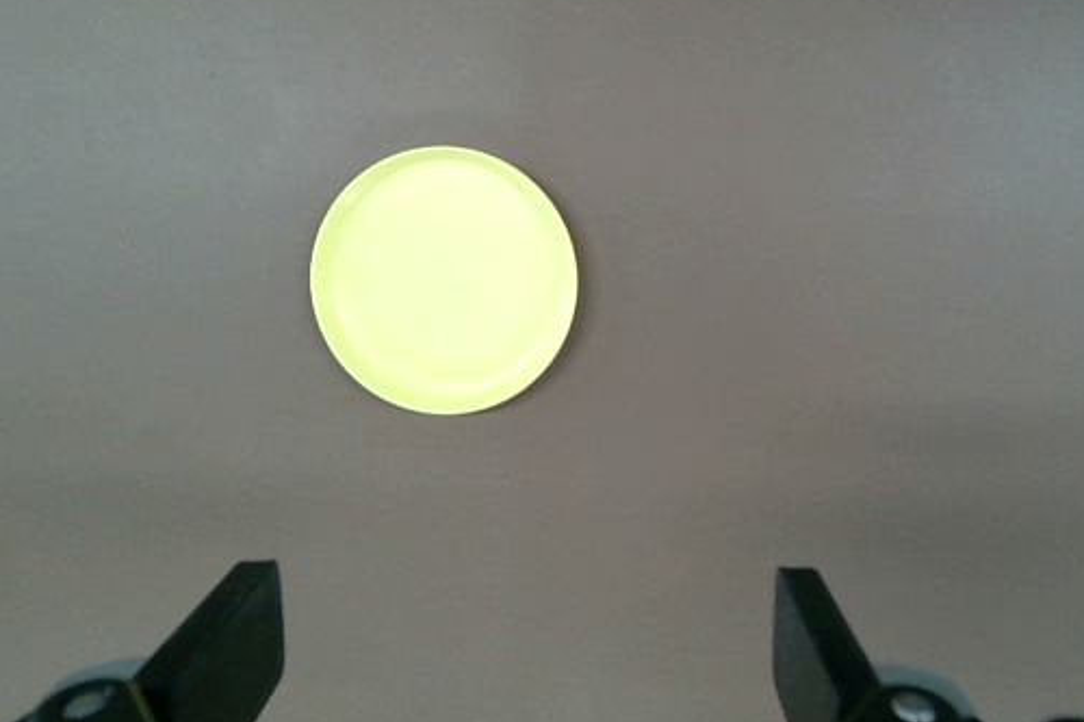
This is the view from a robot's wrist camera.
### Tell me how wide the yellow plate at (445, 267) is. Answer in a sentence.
The yellow plate at (445, 267) is approximately 186 mm in width.

